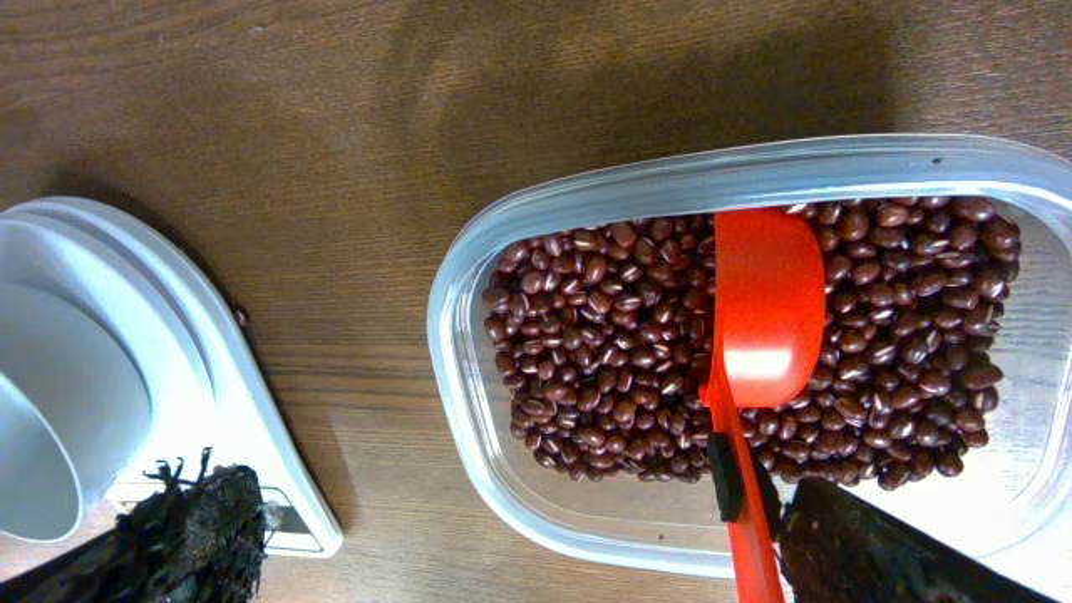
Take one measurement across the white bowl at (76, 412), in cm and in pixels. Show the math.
Real size ≈ 9.5 cm
Edge pixels: (75, 309), (75, 530)
Apparent size = 530 − 309 = 221 px
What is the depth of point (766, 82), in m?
0.17
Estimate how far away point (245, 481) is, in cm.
8.9
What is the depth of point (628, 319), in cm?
16.2
